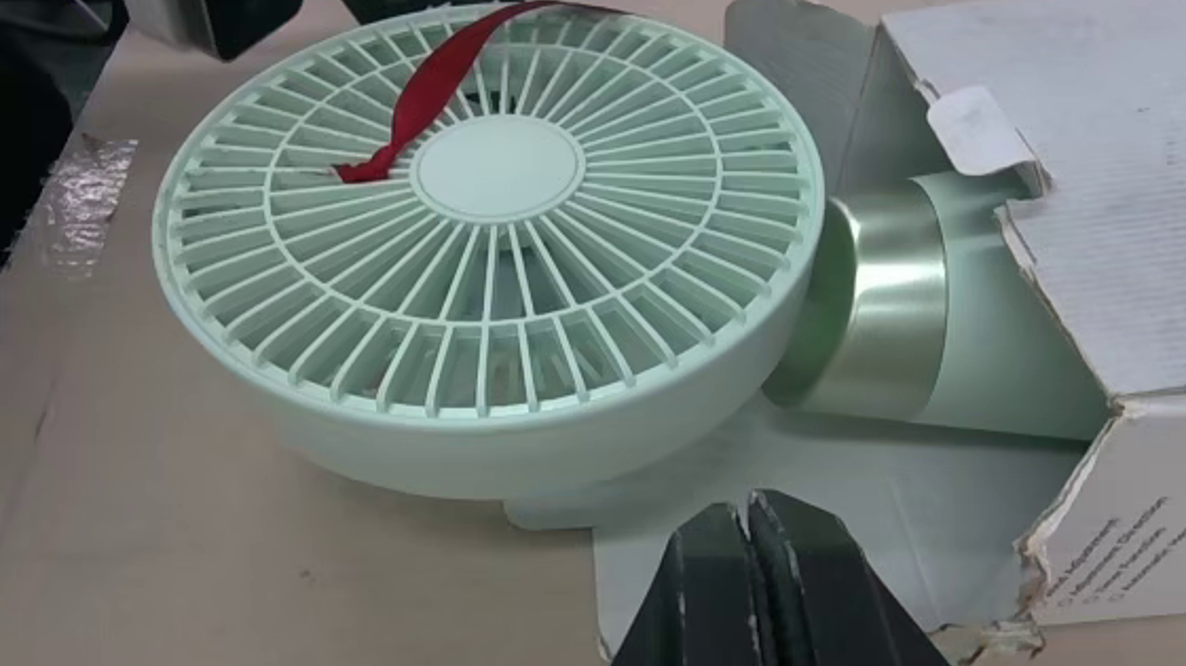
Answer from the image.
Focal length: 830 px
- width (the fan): 13.2 centimetres.
